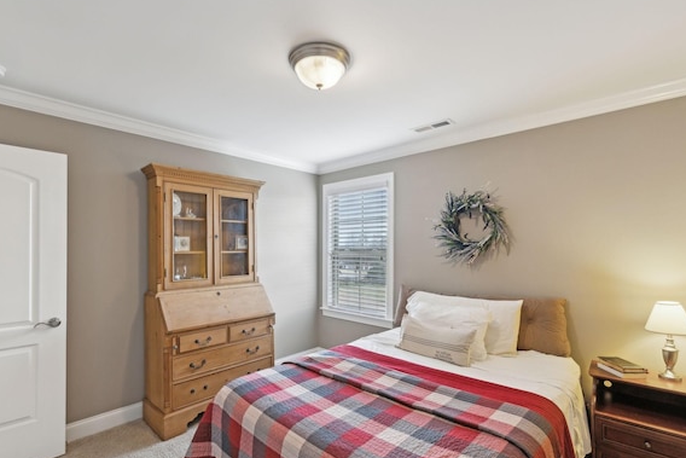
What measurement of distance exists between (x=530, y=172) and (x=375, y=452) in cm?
248

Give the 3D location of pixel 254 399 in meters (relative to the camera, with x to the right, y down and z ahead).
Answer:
(-0.46, 0.89, 1.73)

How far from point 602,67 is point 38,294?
3.88m

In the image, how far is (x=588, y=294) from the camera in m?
2.54

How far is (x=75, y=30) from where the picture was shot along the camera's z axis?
166cm

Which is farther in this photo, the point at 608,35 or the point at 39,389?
the point at 39,389

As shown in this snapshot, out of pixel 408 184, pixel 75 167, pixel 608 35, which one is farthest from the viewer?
pixel 408 184

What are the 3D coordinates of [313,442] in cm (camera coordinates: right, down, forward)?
(-12, 89, 137)

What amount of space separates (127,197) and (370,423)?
8.54 ft

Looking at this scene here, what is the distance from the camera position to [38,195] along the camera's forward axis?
89.9 inches

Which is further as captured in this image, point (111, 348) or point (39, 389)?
point (111, 348)

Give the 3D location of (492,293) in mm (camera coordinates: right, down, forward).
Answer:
(1294, 561, 2970)

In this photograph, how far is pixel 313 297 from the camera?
170 inches

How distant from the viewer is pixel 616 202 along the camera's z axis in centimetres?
247

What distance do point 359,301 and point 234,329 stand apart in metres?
1.55

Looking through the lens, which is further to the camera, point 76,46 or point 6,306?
point 6,306

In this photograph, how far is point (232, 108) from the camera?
262 centimetres

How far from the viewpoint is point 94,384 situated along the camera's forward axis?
2.59 metres

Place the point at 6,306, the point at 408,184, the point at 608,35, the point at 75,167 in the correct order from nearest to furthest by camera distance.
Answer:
the point at 608,35
the point at 6,306
the point at 75,167
the point at 408,184

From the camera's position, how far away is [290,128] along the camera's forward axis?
3.07 meters

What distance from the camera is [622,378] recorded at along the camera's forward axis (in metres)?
2.07

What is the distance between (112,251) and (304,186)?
222 centimetres

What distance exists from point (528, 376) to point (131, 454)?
2.73 metres
